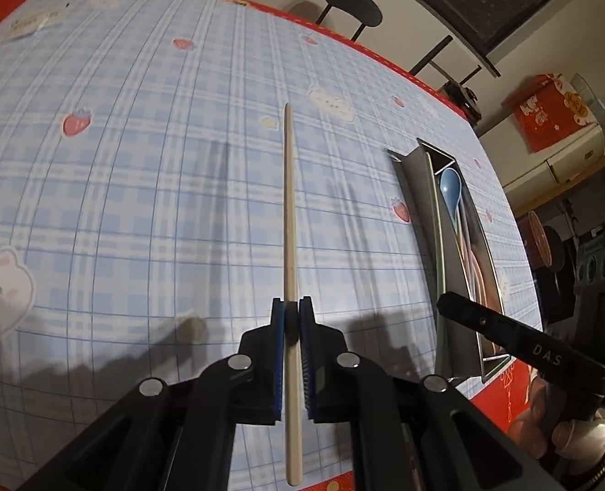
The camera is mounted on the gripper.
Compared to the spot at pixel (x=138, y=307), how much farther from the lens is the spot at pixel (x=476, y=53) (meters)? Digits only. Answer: 0.964
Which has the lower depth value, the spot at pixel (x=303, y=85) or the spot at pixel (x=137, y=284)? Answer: spot at pixel (x=137, y=284)
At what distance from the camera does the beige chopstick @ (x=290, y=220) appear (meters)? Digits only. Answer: 0.149
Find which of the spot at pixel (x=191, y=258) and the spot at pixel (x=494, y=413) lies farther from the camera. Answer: spot at pixel (x=494, y=413)
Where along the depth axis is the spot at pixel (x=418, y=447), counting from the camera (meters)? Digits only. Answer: 0.054
